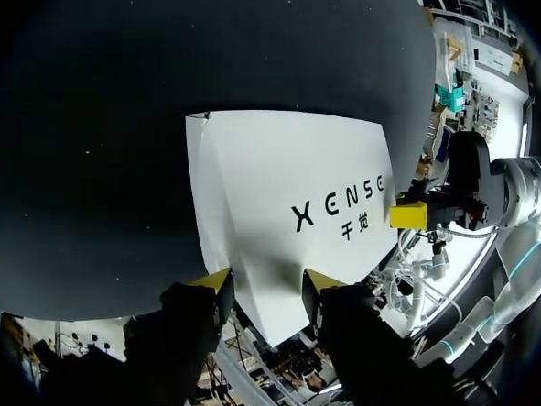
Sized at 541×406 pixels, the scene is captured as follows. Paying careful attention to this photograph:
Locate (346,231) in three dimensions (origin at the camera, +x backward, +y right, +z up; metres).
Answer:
(-0.158, 0.066, -0.025)

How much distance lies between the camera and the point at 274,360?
1.20 metres

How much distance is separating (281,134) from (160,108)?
8.1 centimetres

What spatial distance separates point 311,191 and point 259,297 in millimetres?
80

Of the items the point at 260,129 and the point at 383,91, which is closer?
the point at 260,129

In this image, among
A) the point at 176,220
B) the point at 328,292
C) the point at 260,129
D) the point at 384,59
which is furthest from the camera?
the point at 384,59

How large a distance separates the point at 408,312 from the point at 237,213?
5.102ft

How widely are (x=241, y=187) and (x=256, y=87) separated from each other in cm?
8.3

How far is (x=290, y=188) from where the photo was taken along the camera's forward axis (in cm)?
12.2

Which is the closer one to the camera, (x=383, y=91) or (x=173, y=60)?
(x=173, y=60)

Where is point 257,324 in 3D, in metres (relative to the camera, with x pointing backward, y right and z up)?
(-0.122, -0.009, -0.090)

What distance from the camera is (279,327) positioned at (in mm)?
125

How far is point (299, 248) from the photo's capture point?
129 mm

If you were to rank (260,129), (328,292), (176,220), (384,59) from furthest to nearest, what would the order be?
1. (384,59)
2. (176,220)
3. (260,129)
4. (328,292)

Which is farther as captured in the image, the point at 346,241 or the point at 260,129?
the point at 346,241

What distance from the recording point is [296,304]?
129mm

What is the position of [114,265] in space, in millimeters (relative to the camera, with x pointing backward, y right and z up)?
(-122, -136, -55)

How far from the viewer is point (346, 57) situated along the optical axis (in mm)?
155

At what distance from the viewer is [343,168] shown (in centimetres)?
15.1

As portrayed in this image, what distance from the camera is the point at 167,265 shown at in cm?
15.6

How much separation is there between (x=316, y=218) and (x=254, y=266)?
5.6 centimetres

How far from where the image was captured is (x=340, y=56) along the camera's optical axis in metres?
0.15

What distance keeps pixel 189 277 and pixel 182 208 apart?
82mm
